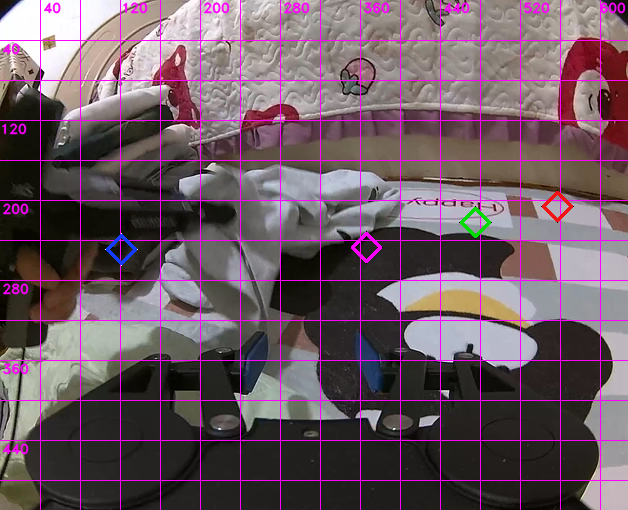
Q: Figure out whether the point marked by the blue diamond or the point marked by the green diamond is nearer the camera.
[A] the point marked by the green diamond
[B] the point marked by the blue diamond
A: A
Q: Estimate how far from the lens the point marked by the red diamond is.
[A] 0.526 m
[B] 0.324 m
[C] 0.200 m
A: B
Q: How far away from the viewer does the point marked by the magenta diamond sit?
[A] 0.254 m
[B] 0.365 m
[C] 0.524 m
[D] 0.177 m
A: B
